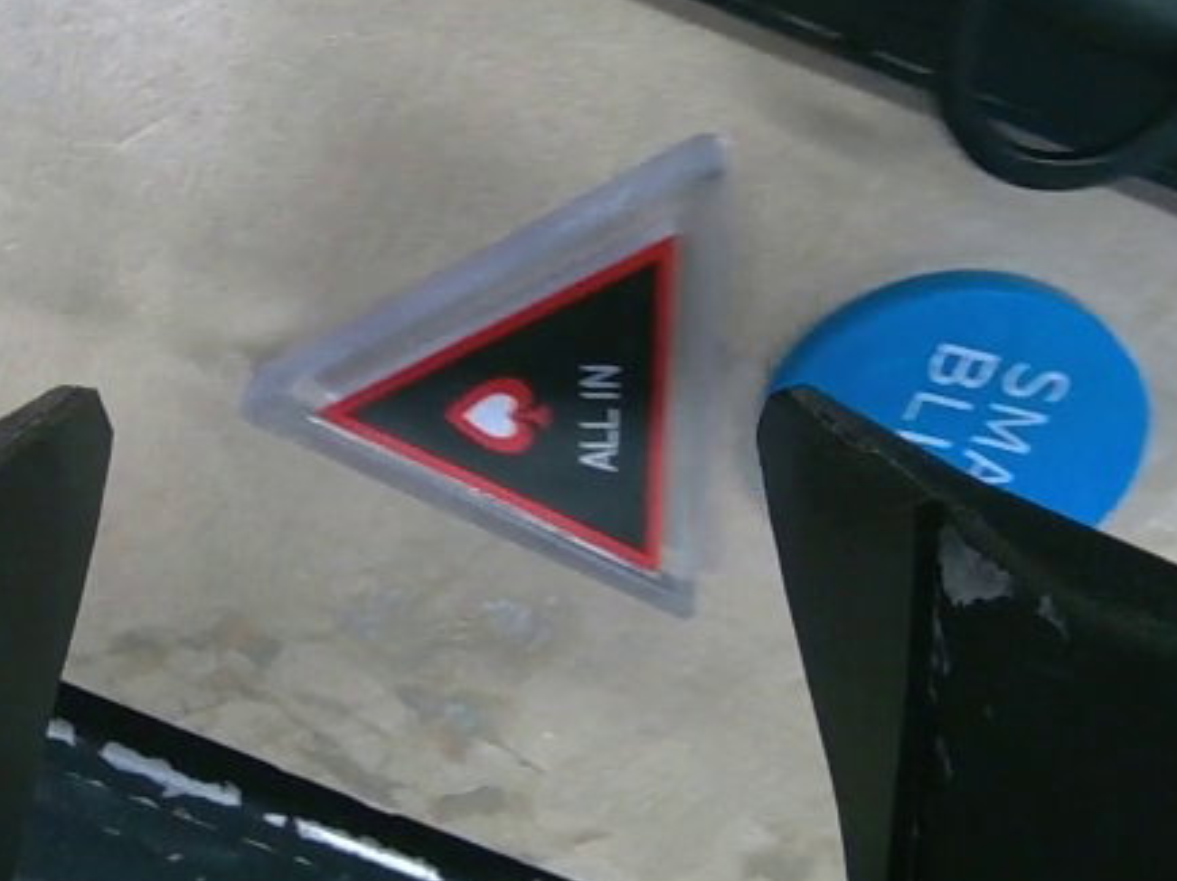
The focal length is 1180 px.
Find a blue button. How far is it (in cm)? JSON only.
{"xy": [961, 353], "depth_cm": 15.1}
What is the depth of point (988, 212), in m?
0.15
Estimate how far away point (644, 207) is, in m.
0.15
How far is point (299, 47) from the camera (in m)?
0.14
